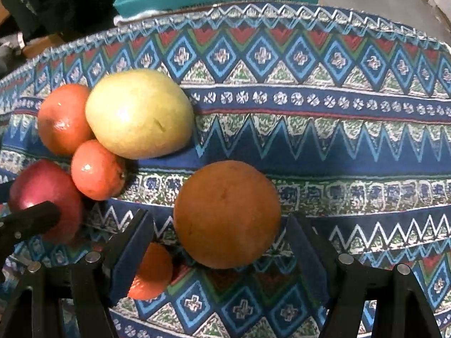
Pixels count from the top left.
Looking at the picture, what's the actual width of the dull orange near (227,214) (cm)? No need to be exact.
About 6 centimetres
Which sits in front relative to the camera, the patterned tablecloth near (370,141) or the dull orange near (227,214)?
The dull orange
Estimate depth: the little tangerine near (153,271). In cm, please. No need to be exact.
About 12 centimetres
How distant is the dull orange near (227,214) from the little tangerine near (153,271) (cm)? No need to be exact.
About 6 centimetres
